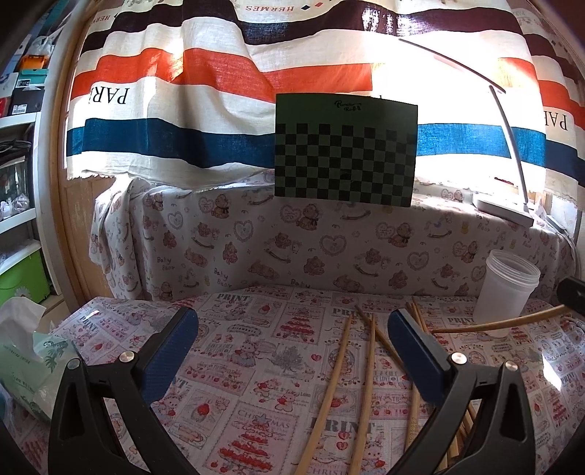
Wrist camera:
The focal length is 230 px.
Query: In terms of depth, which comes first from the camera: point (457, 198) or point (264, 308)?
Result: Point (264, 308)
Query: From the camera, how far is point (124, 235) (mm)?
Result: 342 mm
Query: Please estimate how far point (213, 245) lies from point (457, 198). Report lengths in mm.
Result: 459 mm
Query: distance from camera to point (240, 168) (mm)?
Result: 346 mm
